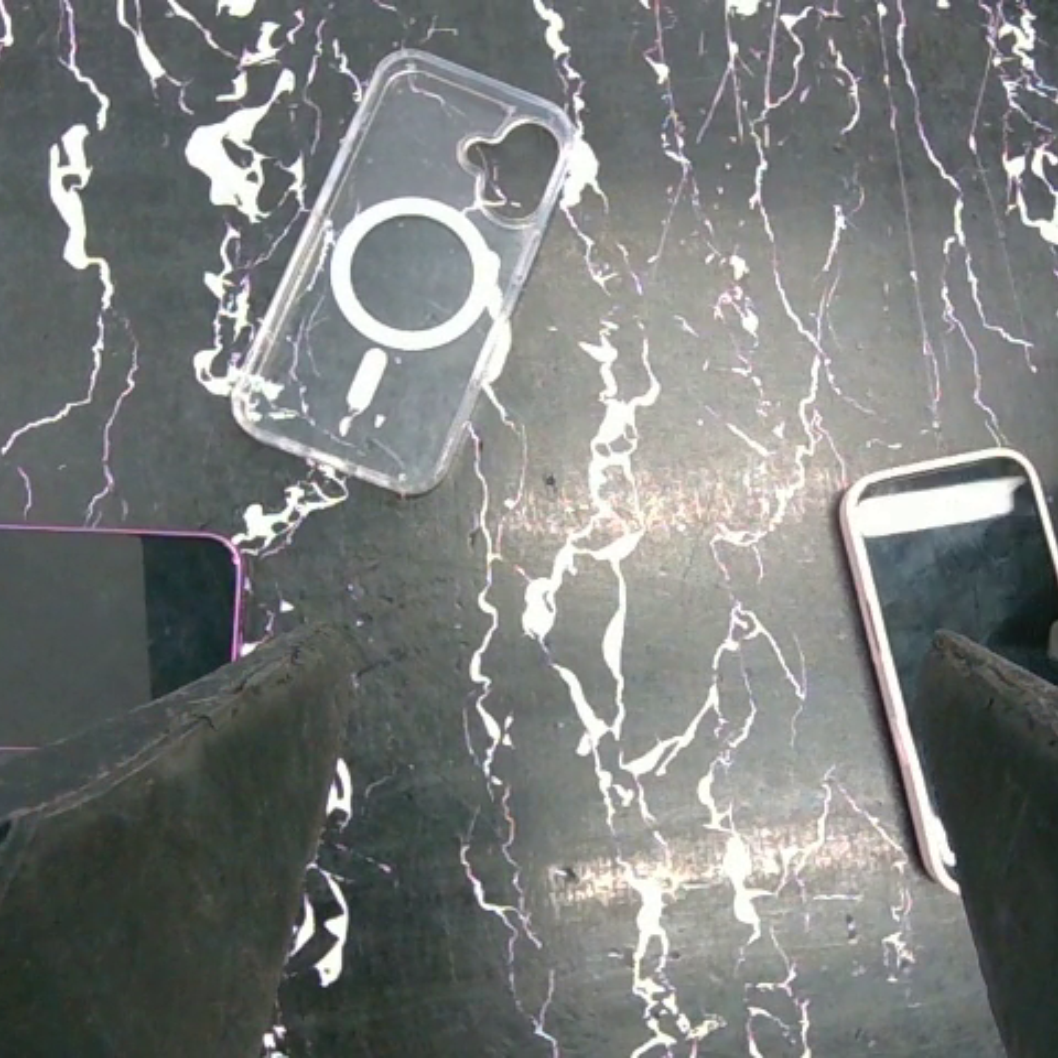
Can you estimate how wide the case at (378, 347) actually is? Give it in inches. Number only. 3.0
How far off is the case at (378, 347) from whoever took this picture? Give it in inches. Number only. 13.2
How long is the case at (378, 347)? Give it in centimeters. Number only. 15.5
